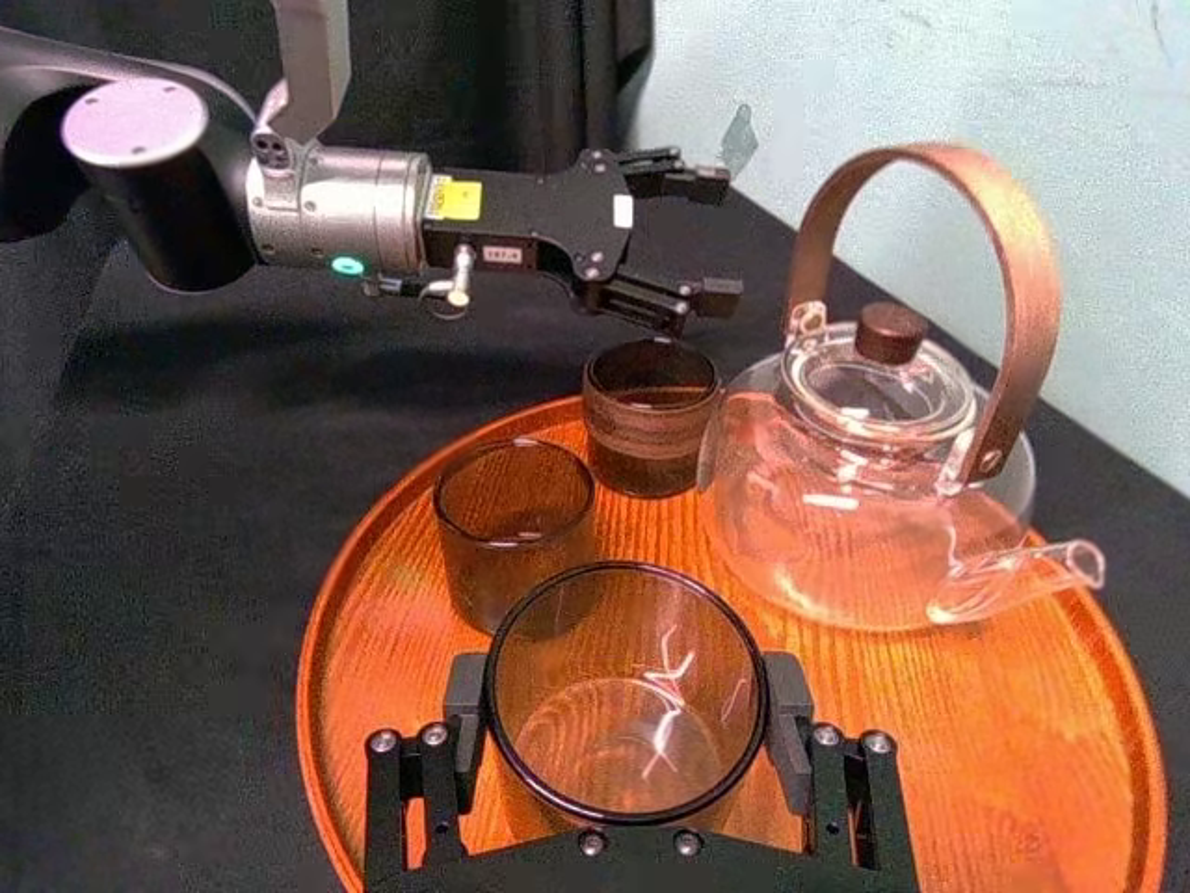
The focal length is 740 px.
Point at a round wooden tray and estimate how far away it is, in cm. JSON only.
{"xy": [1018, 720], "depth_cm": 28.2}
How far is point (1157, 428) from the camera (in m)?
0.411
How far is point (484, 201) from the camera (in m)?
0.353
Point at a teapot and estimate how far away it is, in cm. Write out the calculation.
Location: (869, 479)
Edges: (841, 168), (916, 626)
Apparent size = sqrt((916 - 841)**2 + (626 - 168)**2) = 464 px
Real size ~ 18.7 cm
Distance = focal length * real size / apparent size = 740 * 18.7 / 464 = 29.8 cm
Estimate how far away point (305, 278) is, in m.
0.611
